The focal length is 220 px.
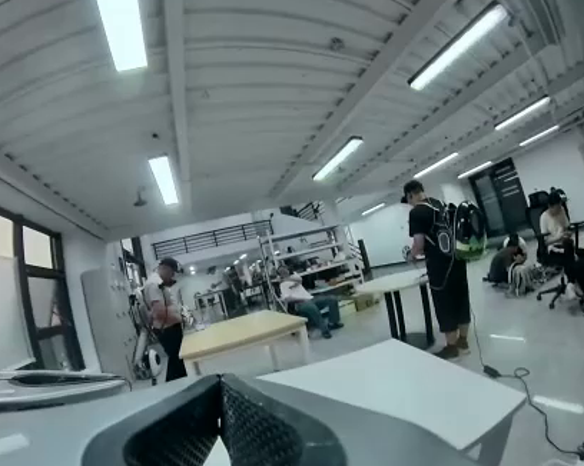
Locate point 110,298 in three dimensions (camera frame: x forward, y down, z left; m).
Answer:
(2.049, 0.797, 2.316)

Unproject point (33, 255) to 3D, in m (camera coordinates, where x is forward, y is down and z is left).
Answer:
(1.404, 0.116, 3.049)

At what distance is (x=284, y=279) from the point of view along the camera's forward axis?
11.267 ft

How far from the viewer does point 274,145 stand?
2.878 m

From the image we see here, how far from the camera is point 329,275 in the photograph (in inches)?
170.72

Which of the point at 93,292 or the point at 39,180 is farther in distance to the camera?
the point at 93,292

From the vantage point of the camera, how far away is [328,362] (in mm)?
738

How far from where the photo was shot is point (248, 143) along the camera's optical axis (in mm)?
2644

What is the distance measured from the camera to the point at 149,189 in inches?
103.97

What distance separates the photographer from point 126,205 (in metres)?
2.729

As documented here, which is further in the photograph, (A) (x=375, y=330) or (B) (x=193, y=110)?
(A) (x=375, y=330)

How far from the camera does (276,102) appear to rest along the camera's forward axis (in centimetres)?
212.7

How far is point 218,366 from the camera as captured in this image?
237.4 centimetres

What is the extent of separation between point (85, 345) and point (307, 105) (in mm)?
4091

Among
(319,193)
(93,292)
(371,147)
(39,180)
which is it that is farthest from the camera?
(319,193)

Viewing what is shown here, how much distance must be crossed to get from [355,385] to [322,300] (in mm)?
2744

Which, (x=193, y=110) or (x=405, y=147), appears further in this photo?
(x=405, y=147)

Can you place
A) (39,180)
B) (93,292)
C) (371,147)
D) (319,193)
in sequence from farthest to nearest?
(319,193) → (371,147) → (93,292) → (39,180)

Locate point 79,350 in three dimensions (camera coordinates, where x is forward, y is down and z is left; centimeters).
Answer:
(164.8, 151.9, 273.8)

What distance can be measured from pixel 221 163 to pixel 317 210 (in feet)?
7.908

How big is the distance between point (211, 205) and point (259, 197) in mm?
942

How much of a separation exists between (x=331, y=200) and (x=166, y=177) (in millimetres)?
3275

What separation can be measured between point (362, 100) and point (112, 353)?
4.241m
